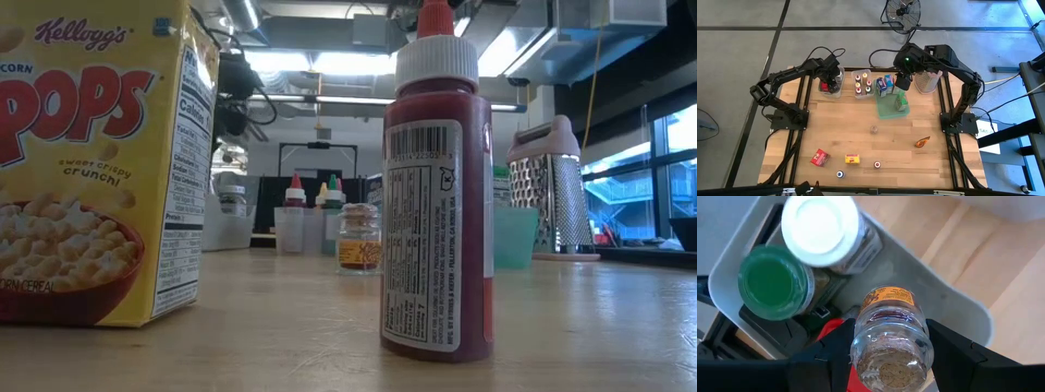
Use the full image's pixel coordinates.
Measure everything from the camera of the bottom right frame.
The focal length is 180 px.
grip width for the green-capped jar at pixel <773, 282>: 48 mm
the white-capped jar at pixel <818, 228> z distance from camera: 94 mm
